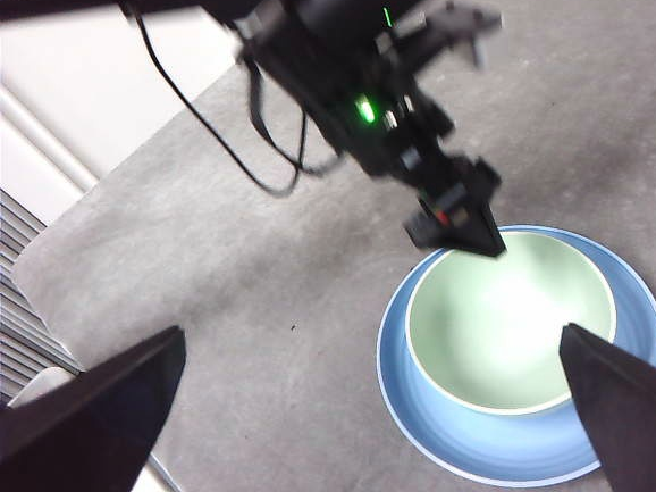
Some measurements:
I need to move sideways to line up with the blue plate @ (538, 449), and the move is 10.6cm right.
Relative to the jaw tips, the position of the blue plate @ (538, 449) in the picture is lower.
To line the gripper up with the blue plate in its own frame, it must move 18.7cm down.
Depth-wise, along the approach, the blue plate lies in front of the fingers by 15.1cm.
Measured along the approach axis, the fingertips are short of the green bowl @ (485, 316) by 24.0cm.
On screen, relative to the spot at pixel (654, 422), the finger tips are higher.
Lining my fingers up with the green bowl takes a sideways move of 8.8cm right.
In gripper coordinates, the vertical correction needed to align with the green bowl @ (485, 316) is 14.4cm down.
